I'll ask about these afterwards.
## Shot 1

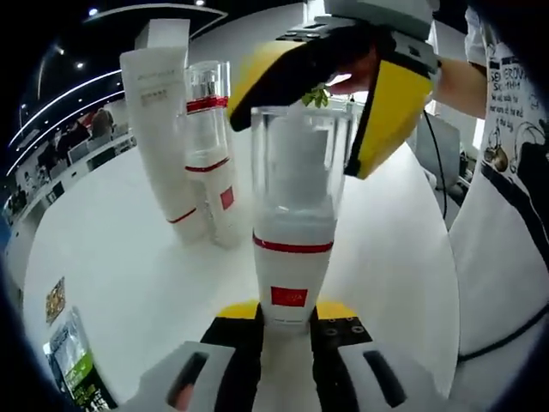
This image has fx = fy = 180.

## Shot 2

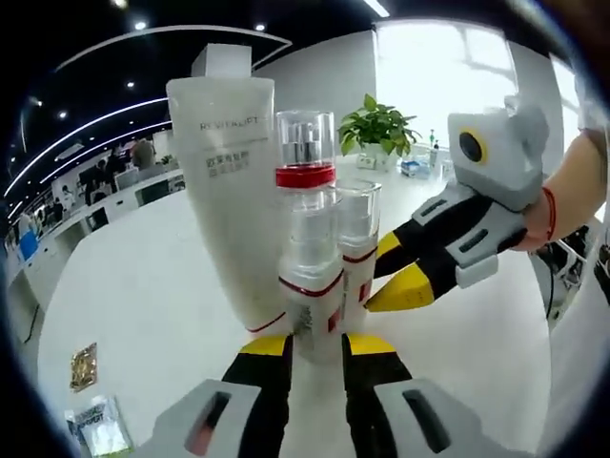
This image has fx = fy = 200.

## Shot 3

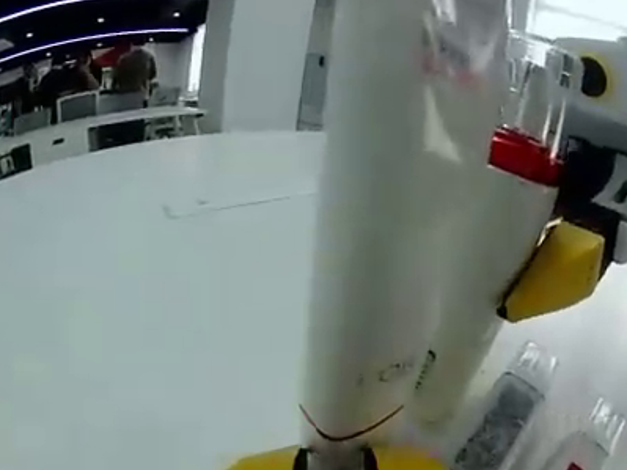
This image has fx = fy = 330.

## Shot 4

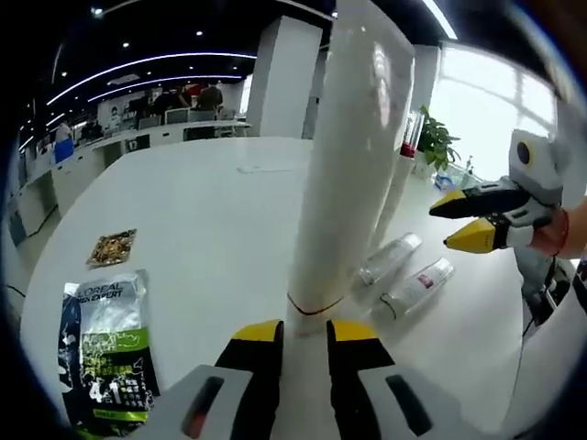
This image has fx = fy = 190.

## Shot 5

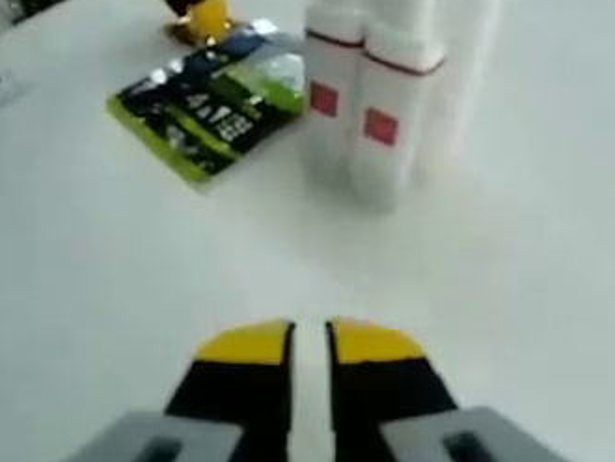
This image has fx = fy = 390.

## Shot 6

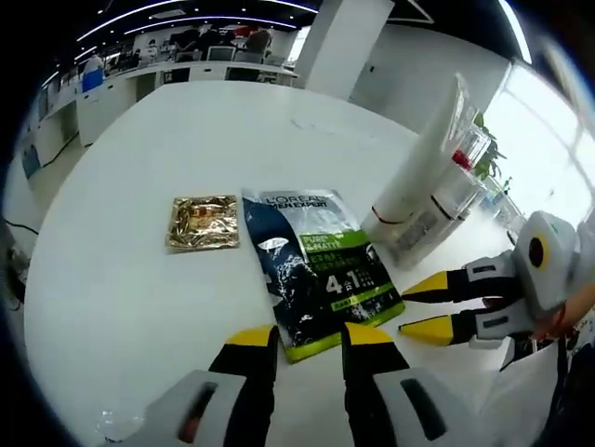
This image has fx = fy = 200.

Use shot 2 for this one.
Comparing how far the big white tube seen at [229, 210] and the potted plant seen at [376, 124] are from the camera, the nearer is the big white tube.
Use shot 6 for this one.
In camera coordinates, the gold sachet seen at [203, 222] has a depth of 15.4cm.
